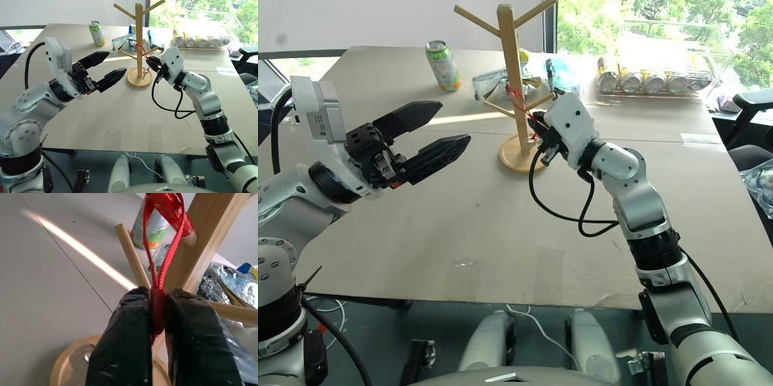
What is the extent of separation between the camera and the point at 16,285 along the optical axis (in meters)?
0.305

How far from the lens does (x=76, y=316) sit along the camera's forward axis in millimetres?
304

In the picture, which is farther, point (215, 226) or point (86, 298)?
point (86, 298)

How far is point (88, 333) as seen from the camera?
11.40 inches

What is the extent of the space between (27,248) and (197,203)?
29.2 cm

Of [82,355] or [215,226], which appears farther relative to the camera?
[82,355]

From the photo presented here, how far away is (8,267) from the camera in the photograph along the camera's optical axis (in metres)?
0.323

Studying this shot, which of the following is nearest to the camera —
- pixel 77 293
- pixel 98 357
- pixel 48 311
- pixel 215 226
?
pixel 98 357

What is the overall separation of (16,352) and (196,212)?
0.199 meters

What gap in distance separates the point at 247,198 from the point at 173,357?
0.112 m

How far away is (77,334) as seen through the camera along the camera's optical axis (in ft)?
0.929

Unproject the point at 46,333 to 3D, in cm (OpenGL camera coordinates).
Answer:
(-8.4, -4.5, -27.0)

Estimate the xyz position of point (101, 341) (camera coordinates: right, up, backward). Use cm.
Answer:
(-0.7, -1.4, -7.1)

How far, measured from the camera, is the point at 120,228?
0.179 meters

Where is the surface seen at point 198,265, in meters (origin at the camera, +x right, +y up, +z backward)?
(0.041, 0.014, -0.153)

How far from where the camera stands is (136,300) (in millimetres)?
85

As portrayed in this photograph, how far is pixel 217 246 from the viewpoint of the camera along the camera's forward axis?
6.08 inches

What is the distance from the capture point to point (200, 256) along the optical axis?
0.485 ft

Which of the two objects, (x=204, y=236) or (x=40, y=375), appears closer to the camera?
(x=204, y=236)

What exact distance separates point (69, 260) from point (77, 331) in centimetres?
13.7

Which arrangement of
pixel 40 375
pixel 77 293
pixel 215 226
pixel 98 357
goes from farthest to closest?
pixel 77 293, pixel 40 375, pixel 215 226, pixel 98 357

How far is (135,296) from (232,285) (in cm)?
33.9

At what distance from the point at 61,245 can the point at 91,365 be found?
1.198 ft
